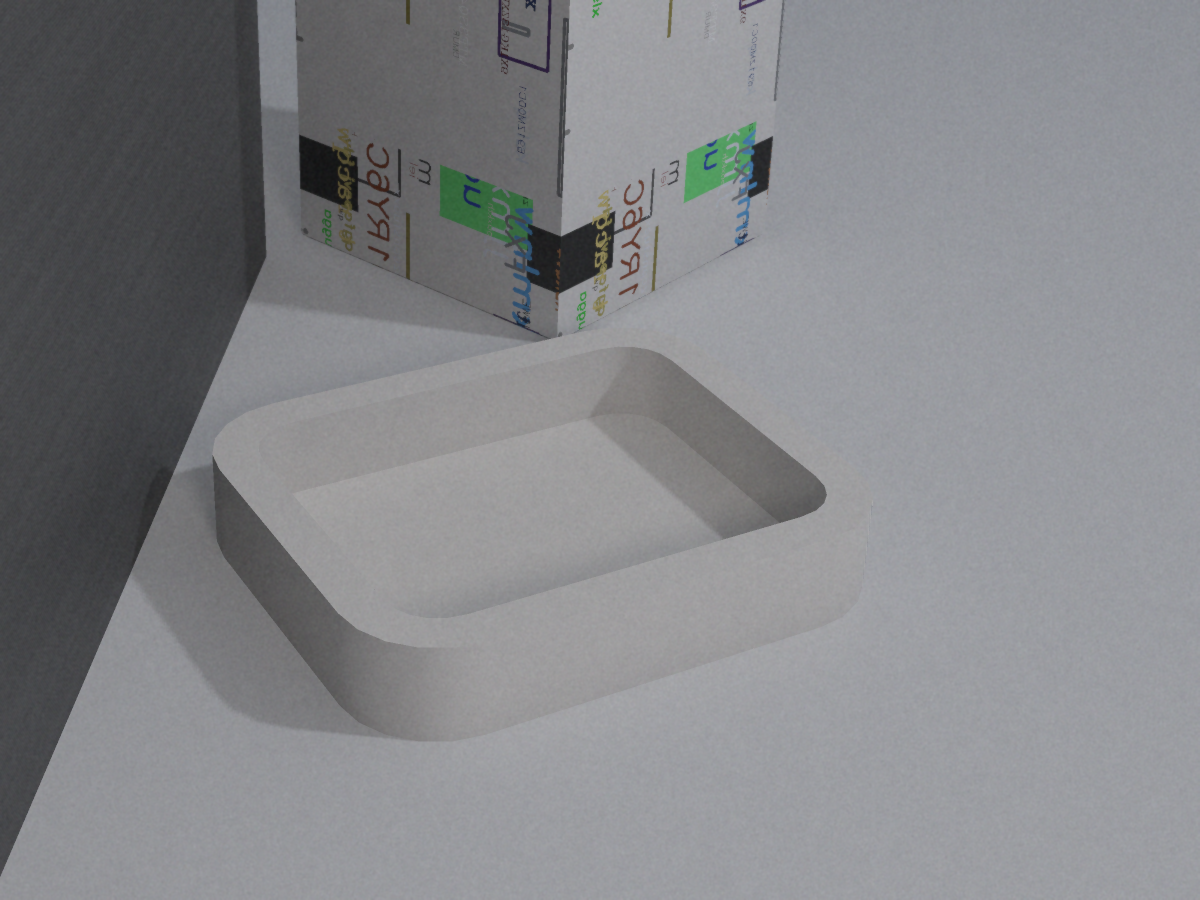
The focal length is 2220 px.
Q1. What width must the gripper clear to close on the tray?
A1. About 9.7 centimeters, judging by the image.

